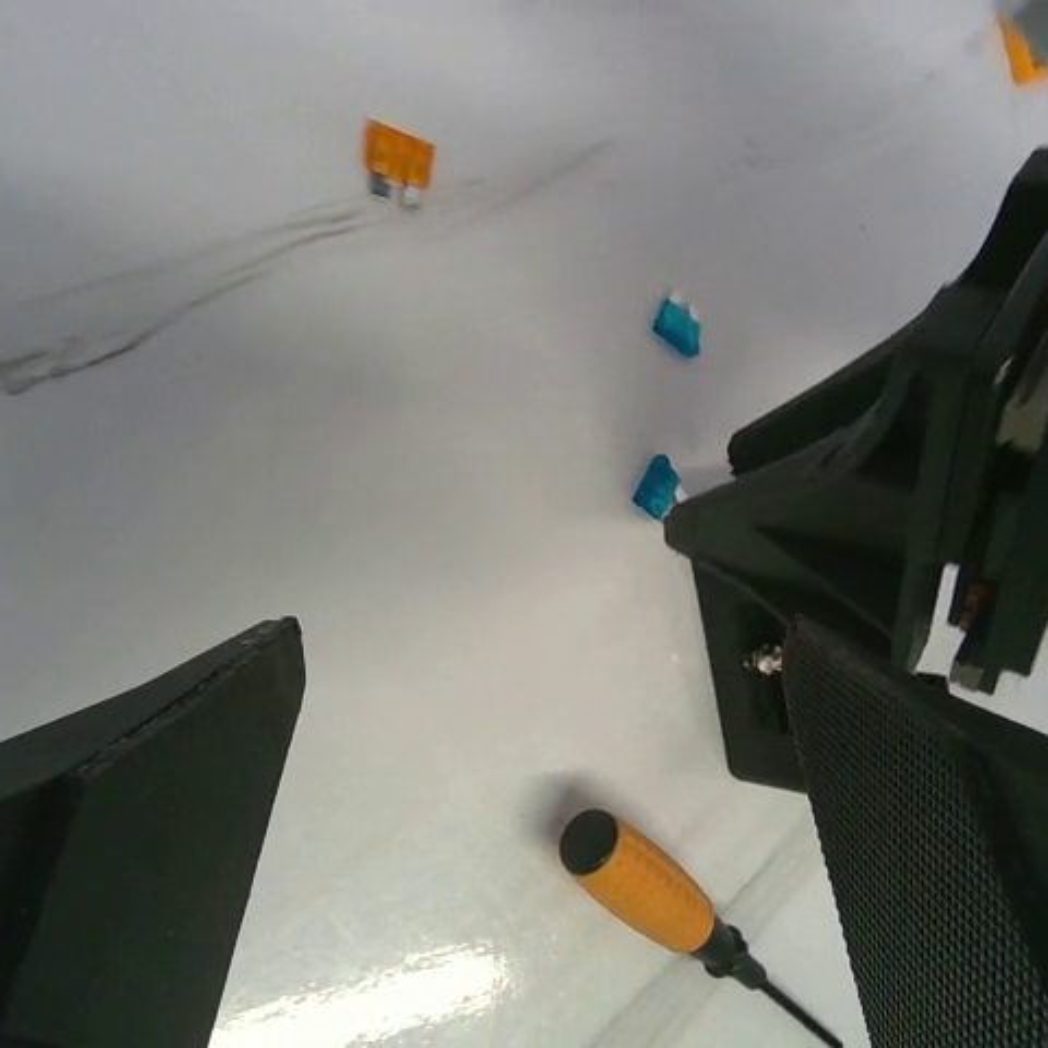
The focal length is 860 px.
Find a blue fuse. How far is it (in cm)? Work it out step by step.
Pixel: (675, 326)
Opposite edges: (660, 308), (699, 343)
Span in the image = √((699 - 660)² + (343 - 308)²) = 52 px
Physical span ≈ 1.8 cm
Depth = focal length × physical span / span in the image = 860 × 1.8 / 52 = 29.8 cm
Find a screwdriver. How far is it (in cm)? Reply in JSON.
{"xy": [612, 861], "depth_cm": 22.5}
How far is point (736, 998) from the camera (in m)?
0.278
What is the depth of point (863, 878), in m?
0.114
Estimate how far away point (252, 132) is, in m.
0.207
